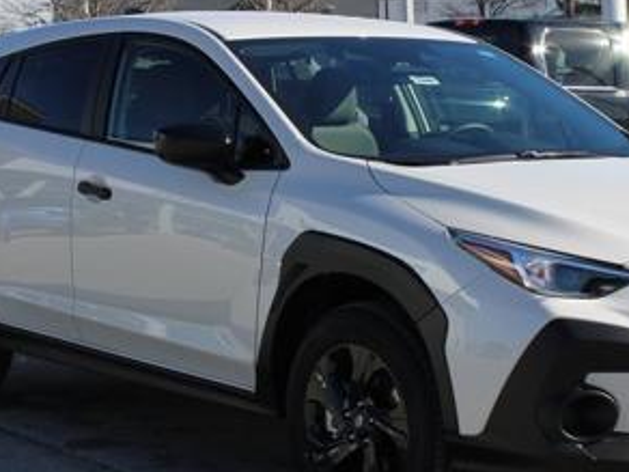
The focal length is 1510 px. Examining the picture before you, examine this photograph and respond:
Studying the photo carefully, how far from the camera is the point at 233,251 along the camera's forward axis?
17.8 feet

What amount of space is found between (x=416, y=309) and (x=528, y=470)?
600 millimetres

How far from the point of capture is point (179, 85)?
601cm

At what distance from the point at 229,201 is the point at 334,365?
77cm

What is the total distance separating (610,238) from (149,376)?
2.12 m

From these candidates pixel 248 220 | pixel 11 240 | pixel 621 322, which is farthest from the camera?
pixel 11 240

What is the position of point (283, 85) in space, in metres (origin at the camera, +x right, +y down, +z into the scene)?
(-0.12, -0.57, 5.69)

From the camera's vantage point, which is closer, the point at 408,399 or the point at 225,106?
the point at 408,399

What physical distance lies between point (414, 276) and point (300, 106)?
1116 mm

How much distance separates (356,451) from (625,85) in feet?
28.8

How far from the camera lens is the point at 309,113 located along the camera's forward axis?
556 centimetres

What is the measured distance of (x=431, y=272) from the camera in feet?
15.4

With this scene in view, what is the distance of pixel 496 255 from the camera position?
15.0 feet

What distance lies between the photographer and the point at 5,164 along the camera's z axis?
671cm

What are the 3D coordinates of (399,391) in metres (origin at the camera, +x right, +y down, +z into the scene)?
(0.27, 0.49, 4.82)

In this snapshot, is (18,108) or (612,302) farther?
(18,108)

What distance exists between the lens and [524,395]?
446 centimetres

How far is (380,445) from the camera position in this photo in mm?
4995

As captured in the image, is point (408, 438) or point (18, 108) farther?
point (18, 108)

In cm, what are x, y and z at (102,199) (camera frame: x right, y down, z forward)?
(-84, -15, 608)

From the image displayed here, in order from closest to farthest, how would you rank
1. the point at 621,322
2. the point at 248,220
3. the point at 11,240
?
the point at 621,322, the point at 248,220, the point at 11,240

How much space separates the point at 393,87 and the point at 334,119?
0.36m

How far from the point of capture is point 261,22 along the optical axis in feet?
20.4
